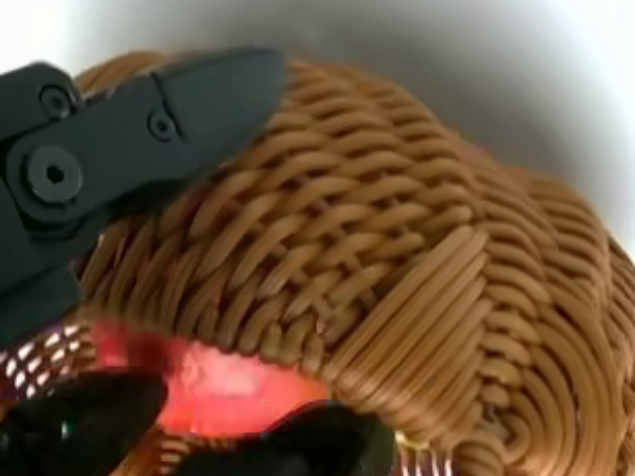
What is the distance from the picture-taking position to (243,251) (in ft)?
0.490

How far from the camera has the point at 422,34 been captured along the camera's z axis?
235mm

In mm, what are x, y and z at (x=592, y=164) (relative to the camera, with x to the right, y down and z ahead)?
(83, -22, 263)

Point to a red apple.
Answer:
(212, 383)

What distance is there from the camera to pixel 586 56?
23.5cm

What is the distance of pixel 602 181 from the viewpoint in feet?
0.876

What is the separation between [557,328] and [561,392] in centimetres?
1.1

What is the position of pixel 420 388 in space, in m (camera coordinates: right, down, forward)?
(0.017, 0.025, 0.135)

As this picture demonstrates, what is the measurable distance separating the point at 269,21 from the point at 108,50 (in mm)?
52

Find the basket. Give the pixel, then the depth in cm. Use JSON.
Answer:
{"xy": [456, 313], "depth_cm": 13.8}

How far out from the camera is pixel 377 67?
9.66 inches

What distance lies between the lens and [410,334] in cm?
13.6

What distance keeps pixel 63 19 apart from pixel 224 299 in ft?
0.442

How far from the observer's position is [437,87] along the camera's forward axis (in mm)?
248

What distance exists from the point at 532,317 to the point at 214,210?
0.195ft

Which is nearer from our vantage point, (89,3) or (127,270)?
(127,270)

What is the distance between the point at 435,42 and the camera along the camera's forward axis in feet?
0.776
